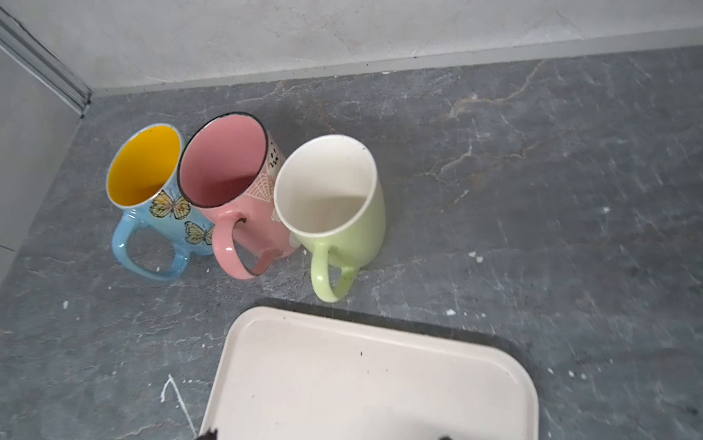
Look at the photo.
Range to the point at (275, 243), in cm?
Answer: 32.6 centimetres
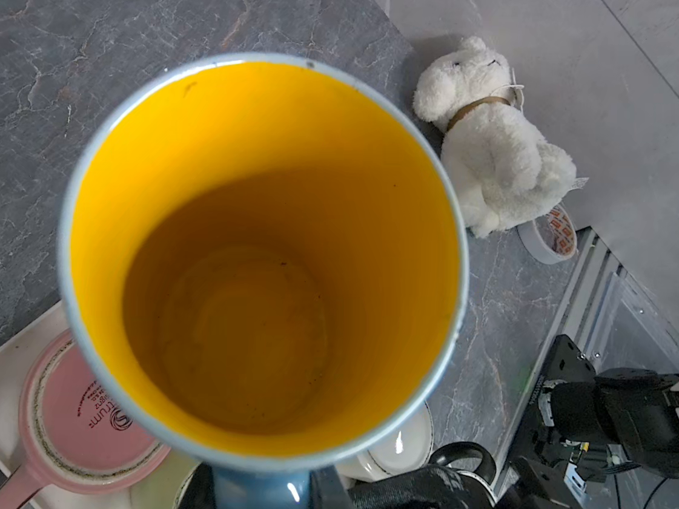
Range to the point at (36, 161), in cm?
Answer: 31.5 centimetres
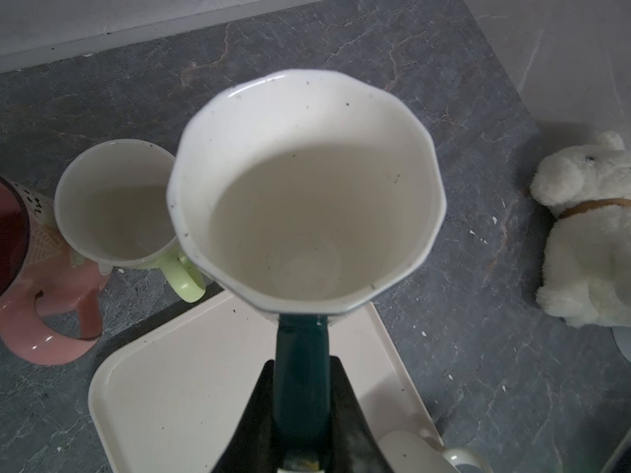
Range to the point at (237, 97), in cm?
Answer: 8.8 centimetres
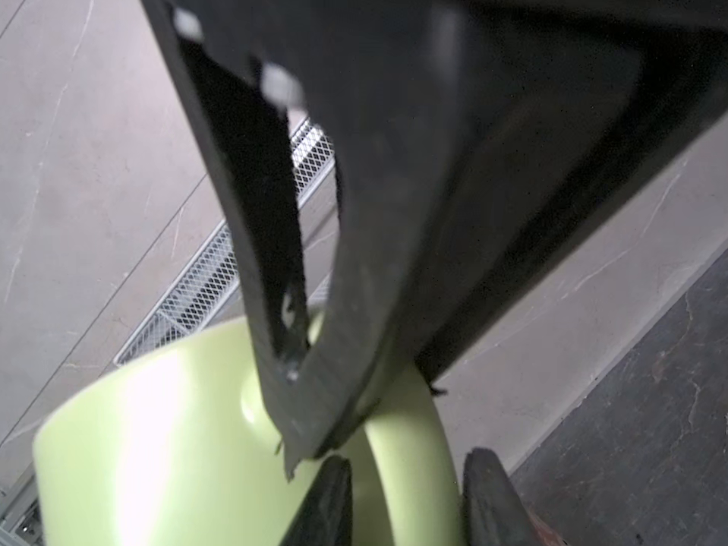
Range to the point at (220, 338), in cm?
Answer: 11.0 centimetres
